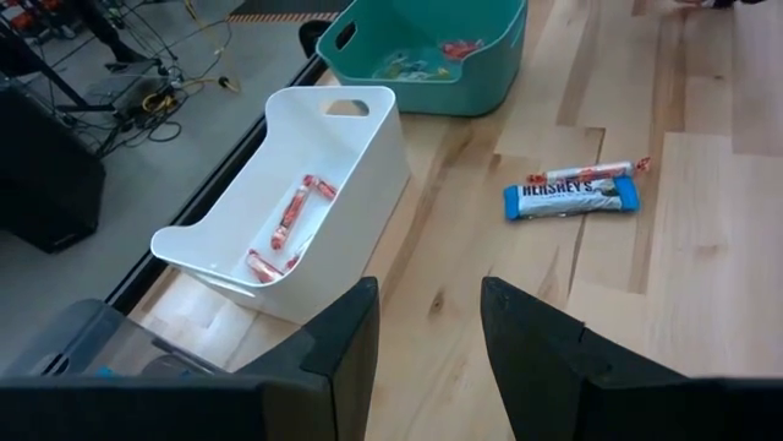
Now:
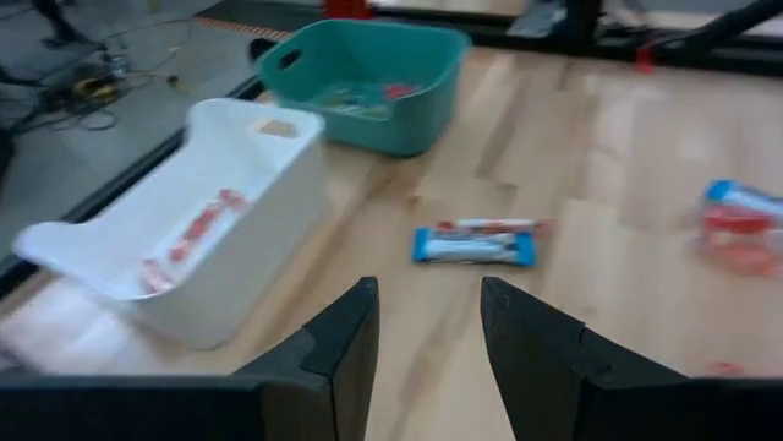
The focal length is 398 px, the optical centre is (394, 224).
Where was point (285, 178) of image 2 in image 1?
[371, 154]
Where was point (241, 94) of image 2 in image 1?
[301, 81]
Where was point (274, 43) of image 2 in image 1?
[328, 22]
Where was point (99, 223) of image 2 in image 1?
[206, 223]
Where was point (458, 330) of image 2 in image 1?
[566, 284]
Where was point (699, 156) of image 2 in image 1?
out of view
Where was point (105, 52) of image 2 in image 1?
[160, 66]
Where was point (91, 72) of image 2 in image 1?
[151, 88]
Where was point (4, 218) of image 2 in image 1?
[107, 232]
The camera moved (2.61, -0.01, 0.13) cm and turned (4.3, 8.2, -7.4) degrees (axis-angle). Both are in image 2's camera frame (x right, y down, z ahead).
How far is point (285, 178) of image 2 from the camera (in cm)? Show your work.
Same point in image 1: (371, 154)
Lens distortion: small
Corrected for the turn = (371, 154) rotated by (-4.3, -8.2, 7.4) degrees = (321, 177)
Parallax in x = 321 - 285 = 36 px
Pixels from centre = 321 - 394 = -73 px
Depth = (focal length * move right - pixels from centre * move ahead) / parallax = (398 * 2.61 - (-73) * 0.13) / 36 = (1038.78 - (-9.49)) / 36 = 1048.27 / 36 = 29.1 cm
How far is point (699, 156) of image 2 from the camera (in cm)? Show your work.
Same point in image 1: out of view, so can't triangulate
Estimated depth ~ 37.5 cm
